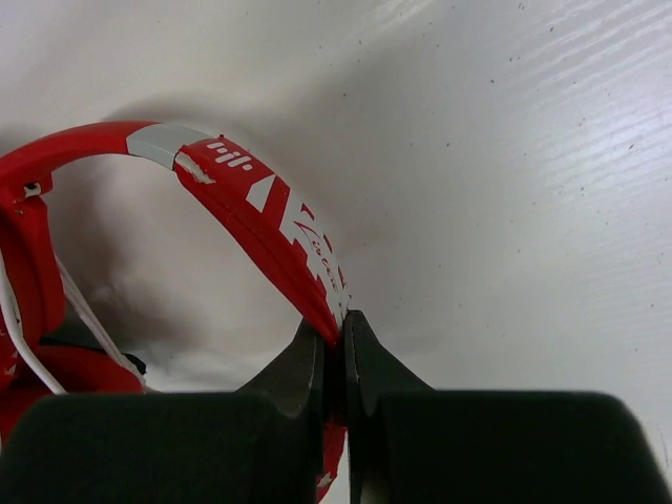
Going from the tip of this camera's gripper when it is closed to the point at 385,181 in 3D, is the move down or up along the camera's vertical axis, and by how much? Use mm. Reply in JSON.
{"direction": "up", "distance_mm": 49}

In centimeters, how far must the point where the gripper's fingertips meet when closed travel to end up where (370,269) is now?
3.3

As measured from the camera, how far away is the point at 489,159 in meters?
0.138

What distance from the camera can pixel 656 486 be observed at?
30 millimetres

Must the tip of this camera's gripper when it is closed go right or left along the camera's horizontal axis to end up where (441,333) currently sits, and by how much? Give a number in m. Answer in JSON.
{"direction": "right", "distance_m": 0.047}

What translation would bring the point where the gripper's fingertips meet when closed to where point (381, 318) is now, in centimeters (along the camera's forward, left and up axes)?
(3.9, -2.0, -0.6)

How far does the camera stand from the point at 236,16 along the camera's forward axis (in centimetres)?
13.0

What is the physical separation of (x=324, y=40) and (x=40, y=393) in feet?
0.689

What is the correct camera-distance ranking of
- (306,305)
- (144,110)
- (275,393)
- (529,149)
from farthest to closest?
(144,110), (529,149), (306,305), (275,393)

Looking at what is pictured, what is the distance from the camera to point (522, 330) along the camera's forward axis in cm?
17.5

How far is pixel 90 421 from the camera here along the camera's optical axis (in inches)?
1.26

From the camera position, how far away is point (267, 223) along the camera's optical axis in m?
0.108

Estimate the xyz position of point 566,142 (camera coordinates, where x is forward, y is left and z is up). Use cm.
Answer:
(12.9, -7.0, 3.6)

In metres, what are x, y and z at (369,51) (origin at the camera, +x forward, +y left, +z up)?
(0.128, -0.008, 0.064)

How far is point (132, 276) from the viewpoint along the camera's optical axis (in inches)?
8.26

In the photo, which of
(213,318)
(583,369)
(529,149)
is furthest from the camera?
(213,318)

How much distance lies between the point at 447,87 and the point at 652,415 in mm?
174

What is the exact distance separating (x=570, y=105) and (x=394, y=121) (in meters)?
0.054

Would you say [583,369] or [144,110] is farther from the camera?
[583,369]

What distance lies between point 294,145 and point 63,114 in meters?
0.098

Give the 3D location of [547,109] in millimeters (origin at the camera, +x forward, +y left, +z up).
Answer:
(126, -62, 45)

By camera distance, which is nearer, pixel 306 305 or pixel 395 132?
pixel 306 305

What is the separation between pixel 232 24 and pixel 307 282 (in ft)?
0.293

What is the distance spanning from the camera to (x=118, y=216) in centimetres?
19.0

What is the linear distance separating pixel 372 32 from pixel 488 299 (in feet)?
0.359

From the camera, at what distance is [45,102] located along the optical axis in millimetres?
164

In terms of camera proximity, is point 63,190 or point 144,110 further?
point 63,190
